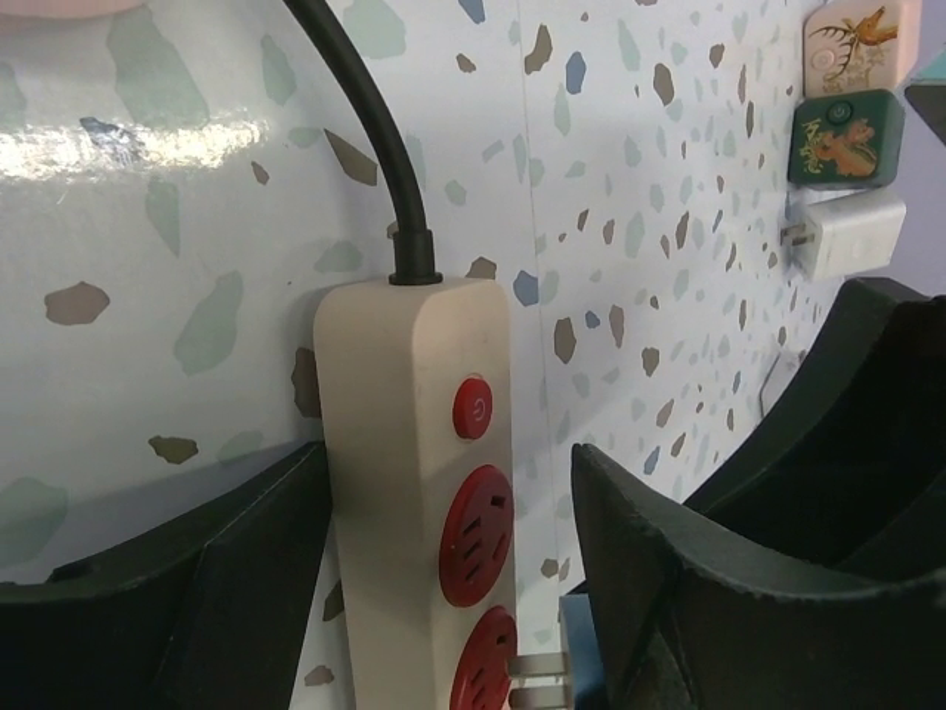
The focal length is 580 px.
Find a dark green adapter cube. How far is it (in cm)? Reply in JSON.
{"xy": [849, 133], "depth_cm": 37.4}
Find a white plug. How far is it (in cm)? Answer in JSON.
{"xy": [846, 235], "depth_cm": 39.0}
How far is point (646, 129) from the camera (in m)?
0.252
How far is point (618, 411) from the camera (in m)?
0.270
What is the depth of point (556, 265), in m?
0.217
